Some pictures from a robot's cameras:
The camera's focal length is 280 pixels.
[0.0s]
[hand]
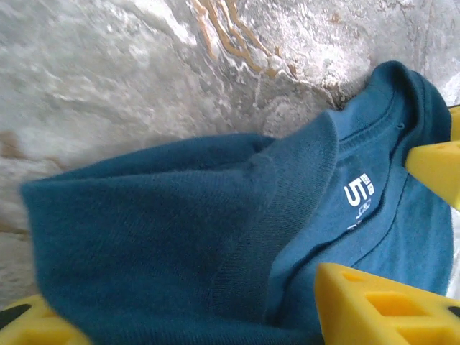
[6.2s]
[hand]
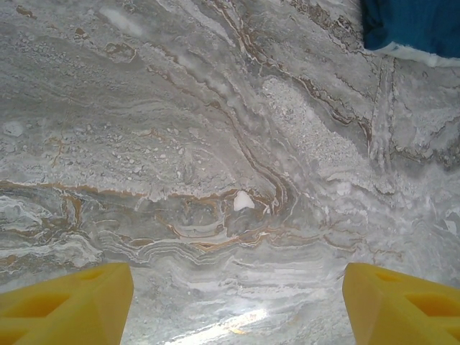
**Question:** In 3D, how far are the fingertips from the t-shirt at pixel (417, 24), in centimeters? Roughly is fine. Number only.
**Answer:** 41

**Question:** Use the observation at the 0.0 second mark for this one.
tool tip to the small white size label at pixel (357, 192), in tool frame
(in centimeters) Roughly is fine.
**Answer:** right by 6, up by 0, forward by 5

